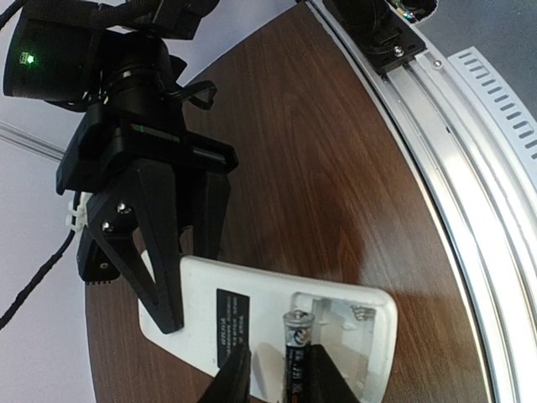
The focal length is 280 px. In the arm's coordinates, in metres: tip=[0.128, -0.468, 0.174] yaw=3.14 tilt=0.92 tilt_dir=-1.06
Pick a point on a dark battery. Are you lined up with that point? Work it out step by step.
Dark battery: pixel (295, 348)
Where the gripper would land if lowered straight down: (278, 356)
Gap right in the image ≈ 0.012 m
Gap up in the image ≈ 0.005 m
Image right, in the arm's axes = (cos(yaw), sin(yaw)) = (cos(3.14), sin(3.14)) = (-1.000, 0.002)
Image up, in the arm's axes = (-sin(yaw), cos(yaw)) = (-0.002, -1.000)
Move = gap right · image right + gap up · image up = 0.012 · (-1.000, 0.002) + 0.005 · (-0.002, -1.000) = (-0.012, -0.005) m
Goal = tip + move = (0.128, -0.468) + (-0.012, -0.005) = (0.116, -0.473) m
Distance to move = √((-0.012)² + (-0.005)²) = 0.013 m
Lined up (within 0.02 m)? 0.013 < 0.02, so yes
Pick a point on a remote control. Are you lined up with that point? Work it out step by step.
Remote control: pixel (252, 311)
Where the gripper would land if lowered straight down: (278, 356)
Gap right in the image ≈ -0.008 m
Gap up in the image ≈ 0.017 m
Image right, in the arm's axes = (cos(yaw), sin(yaw)) = (cos(3.14), sin(3.14)) = (-1.000, 0.002)
Image up, in the arm's axes = (-sin(yaw), cos(yaw)) = (-0.002, -1.000)
Move = gap right · image right + gap up · image up = -0.008 · (-1.000, 0.002) + 0.017 · (-0.002, -1.000) = (0.008, -0.017) m
Goal = tip + move = (0.128, -0.468) + (0.008, -0.017) = (0.136, -0.485) m
Distance to move = √(0.008² + (-0.017)²) = 0.019 m
Lined up (within 0.02 m)? 0.019 < 0.02, so yes
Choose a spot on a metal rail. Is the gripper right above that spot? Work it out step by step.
Metal rail: pixel (470, 168)
Where the gripper would land if lowered straight down: (278, 356)
Gap right in the image ≈ 0.098 m
Gap up in the image ≈ 0.124 m
Image right, in the arm's axes = (cos(yaw), sin(yaw)) = (cos(3.14), sin(3.14)) = (-1.000, 0.002)
Image up, in the arm's axes = (-sin(yaw), cos(yaw)) = (-0.002, -1.000)
Move = gap right · image right + gap up · image up = 0.098 · (-1.000, 0.002) + 0.124 · (-0.002, -1.000) = (-0.098, -0.124) m
Goal = tip + move = (0.128, -0.468) + (-0.098, -0.124) = (0.030, -0.592) m
Distance to move = √((-0.098)² + (-0.124)²) = 0.158 m
Lined up (within 0.02 m)? 0.158 ≥ 0.02, so no
